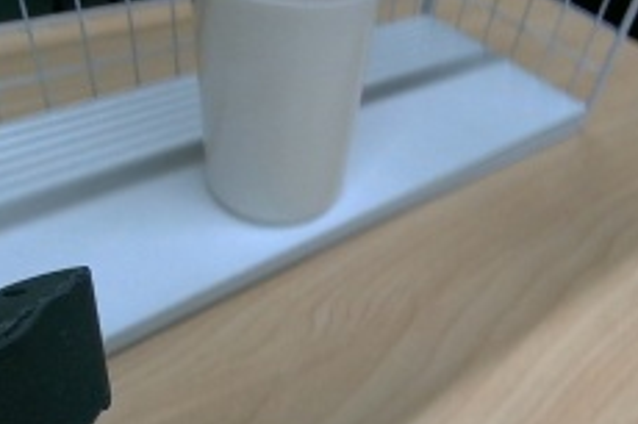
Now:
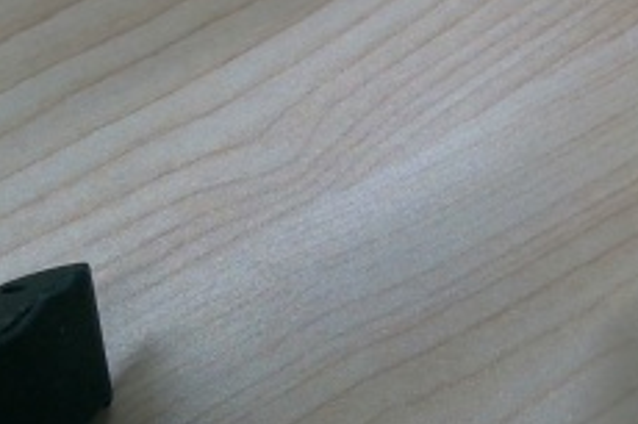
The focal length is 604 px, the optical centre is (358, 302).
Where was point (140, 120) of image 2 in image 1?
out of view
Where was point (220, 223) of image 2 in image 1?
out of view
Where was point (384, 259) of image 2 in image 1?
out of view
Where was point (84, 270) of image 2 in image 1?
on the gripper
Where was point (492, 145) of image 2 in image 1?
out of view
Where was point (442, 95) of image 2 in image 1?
out of view
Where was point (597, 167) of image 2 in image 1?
out of view
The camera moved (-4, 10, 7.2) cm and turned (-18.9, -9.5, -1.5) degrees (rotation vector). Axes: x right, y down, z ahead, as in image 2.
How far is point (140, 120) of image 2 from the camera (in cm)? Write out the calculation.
Match in image 1: out of view, so can't triangulate
Depth ~ 12.0 cm
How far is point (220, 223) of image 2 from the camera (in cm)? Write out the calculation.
Match in image 1: out of view, so can't triangulate
Depth ~ 11.2 cm
